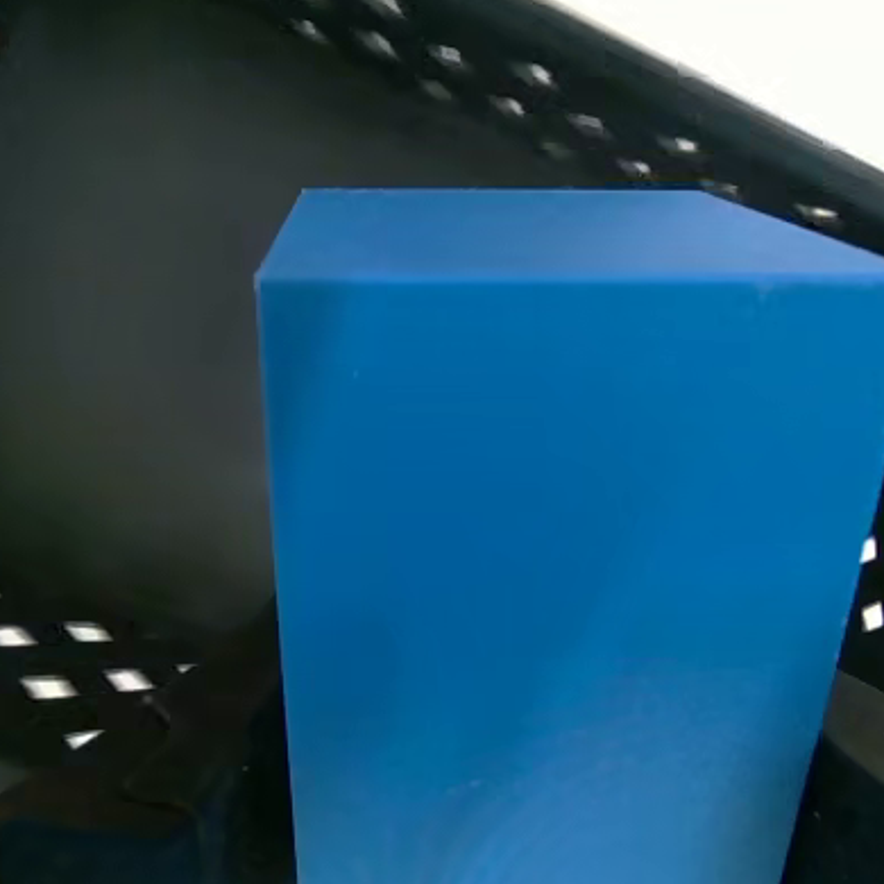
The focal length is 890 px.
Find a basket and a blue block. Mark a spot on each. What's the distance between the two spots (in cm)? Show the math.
Basket: at (12, 159), depth ≈ 19.1 cm
Blue block: at (581, 429), depth ≈ 5.8 cm
Offset in the image plane ≈ 11.8 cm
Depth offset = 19.1 − 5.8 = 13.3 cm
Distance = √(offset in the image plane² + depth offset²) = √(11.8² + 13.3²) = 17.8 cm
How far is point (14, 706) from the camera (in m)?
0.17
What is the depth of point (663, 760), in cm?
6.9
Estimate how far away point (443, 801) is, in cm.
7.1
